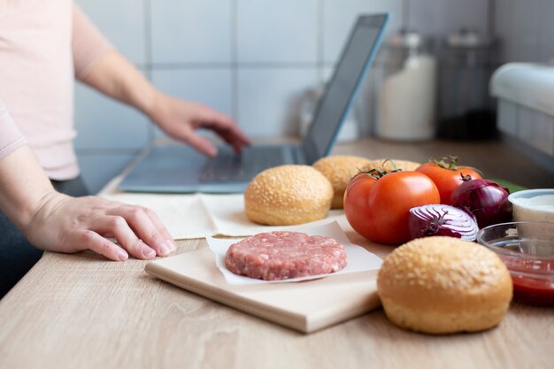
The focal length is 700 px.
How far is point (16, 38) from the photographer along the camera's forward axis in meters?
1.20

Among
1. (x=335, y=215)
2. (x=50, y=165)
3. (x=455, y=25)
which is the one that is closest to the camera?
(x=335, y=215)

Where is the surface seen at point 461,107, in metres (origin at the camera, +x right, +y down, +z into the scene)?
(0.48, -0.20, 1.82)

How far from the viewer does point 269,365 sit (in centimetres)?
58

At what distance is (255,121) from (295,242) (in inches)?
49.4

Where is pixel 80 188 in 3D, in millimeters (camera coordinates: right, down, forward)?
(-414, 9, 1468)

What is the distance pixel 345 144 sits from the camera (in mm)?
1866

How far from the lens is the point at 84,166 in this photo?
2064mm

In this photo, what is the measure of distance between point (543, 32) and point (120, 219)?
108 centimetres

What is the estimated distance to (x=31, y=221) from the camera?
93 cm

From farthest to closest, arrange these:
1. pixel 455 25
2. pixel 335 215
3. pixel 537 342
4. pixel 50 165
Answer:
pixel 455 25
pixel 50 165
pixel 335 215
pixel 537 342

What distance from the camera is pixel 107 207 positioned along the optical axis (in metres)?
0.92

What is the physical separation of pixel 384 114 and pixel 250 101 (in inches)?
15.6

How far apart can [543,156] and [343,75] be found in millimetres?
461

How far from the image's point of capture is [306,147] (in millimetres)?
1580

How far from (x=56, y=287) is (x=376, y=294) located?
1.15 ft

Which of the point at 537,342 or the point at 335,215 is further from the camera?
the point at 335,215

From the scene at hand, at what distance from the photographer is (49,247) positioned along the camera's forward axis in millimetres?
893

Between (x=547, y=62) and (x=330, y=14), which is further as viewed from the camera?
(x=330, y=14)

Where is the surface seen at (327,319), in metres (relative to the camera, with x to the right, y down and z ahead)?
(0.05, 0.13, 0.65)

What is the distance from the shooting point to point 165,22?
1.97m

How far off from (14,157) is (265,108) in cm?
114

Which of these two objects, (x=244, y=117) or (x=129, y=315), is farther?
(x=244, y=117)
